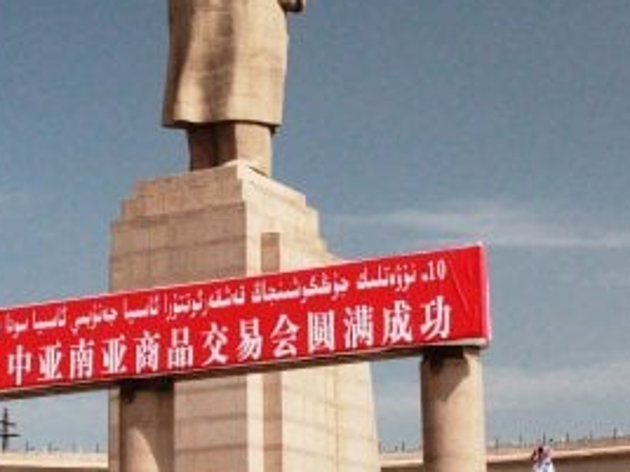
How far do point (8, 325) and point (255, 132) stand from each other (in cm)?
509

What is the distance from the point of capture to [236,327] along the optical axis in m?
23.5

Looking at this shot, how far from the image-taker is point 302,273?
23.3 meters

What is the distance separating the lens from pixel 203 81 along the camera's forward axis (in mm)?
27738

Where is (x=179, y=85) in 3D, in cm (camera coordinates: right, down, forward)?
(-206, -229, 2788)

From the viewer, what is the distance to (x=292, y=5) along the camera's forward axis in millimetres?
28158

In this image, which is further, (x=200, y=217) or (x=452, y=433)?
(x=200, y=217)

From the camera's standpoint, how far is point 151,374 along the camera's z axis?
23970 millimetres

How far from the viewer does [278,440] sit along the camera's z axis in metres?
26.0

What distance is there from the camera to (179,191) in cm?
2729

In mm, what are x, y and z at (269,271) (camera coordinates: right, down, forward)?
(-671, 512, 26804)

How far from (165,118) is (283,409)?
5004 mm

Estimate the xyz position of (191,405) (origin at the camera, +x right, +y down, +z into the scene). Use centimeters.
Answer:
(-177, 242, 2633)

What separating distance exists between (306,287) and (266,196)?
4.30 m

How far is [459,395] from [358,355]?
4.45 feet

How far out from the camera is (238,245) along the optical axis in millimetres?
26493

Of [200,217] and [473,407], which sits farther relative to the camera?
[200,217]

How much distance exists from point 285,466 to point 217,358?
9.81 ft

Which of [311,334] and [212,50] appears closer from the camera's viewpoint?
[311,334]

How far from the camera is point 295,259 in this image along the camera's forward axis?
89.1 feet

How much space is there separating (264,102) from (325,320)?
5.68 meters
